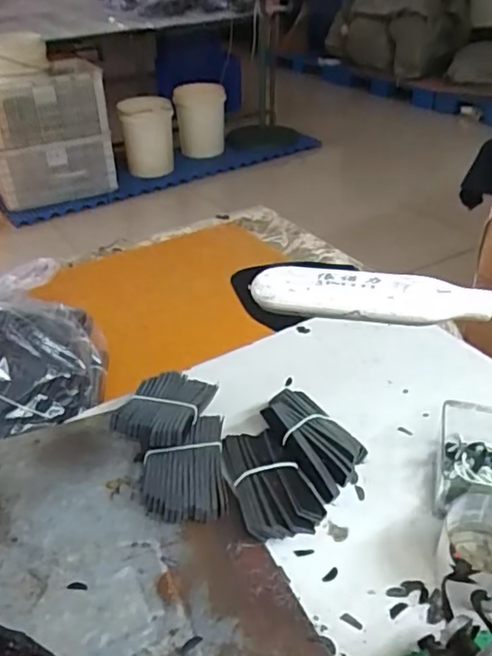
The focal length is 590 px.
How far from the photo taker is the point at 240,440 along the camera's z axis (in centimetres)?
53.9

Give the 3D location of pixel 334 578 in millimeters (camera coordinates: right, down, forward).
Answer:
(69, 196, 456)

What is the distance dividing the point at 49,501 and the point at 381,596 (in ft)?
0.941

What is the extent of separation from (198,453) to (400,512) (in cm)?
18.3

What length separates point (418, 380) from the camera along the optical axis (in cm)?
64.6

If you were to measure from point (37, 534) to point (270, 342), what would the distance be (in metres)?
0.331

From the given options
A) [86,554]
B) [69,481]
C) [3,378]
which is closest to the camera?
[86,554]

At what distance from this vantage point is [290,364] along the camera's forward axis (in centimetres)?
65.9

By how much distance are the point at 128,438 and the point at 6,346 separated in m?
0.178

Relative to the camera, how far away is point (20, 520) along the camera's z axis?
0.497m

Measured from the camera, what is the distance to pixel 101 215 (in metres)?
2.838

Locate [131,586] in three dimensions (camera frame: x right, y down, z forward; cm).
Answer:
(-8.9, 20.0, 44.9)

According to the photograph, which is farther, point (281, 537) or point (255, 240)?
point (255, 240)

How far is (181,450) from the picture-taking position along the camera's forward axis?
0.524 meters

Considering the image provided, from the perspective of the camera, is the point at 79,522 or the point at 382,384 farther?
the point at 382,384

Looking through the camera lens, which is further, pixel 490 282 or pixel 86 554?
pixel 490 282

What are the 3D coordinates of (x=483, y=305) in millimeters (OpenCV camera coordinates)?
(81, -8, 203)

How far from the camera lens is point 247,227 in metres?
1.104

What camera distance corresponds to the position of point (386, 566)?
1.522ft

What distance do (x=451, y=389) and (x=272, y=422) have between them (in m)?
0.210

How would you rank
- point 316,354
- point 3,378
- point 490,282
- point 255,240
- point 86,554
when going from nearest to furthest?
point 86,554 < point 3,378 < point 316,354 < point 255,240 < point 490,282

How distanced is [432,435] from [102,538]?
0.322m

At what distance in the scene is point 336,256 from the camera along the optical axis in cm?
100.5
